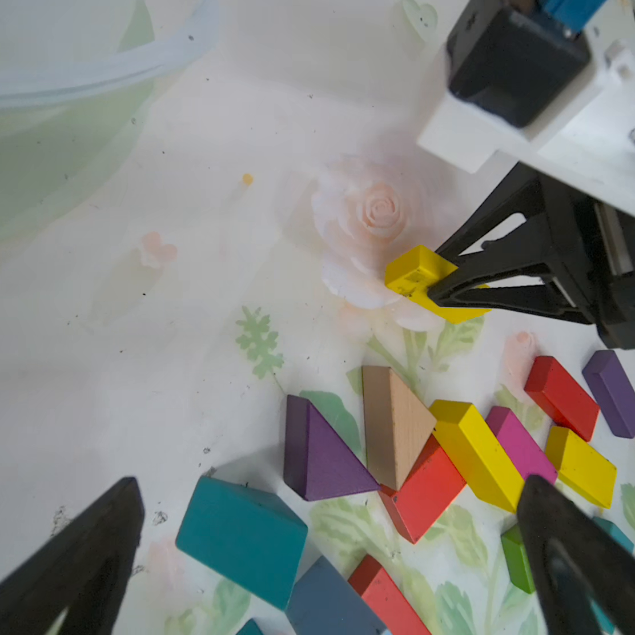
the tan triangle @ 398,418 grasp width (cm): 3.9
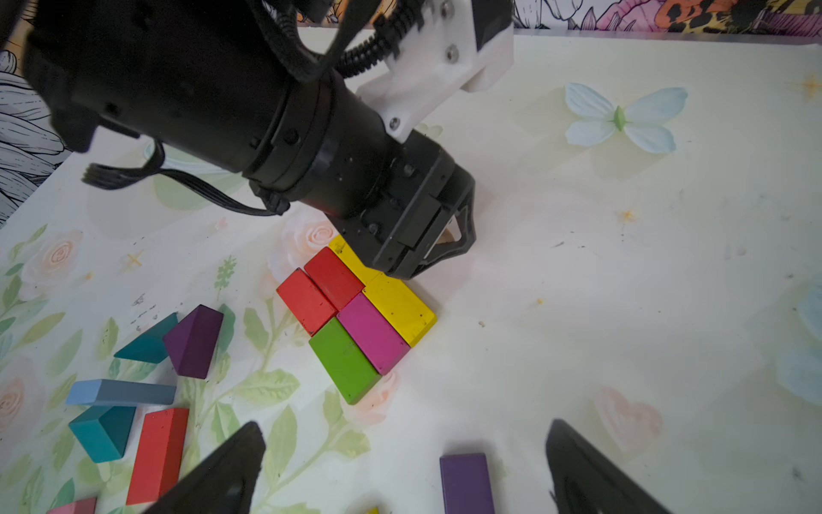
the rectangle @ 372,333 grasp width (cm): 2.9
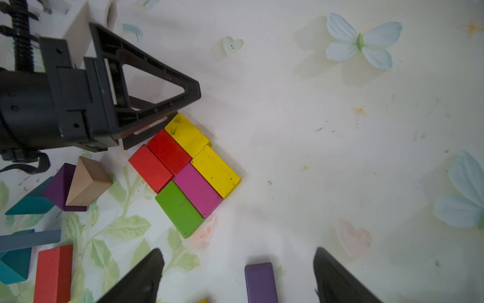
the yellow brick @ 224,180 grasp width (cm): 2.9
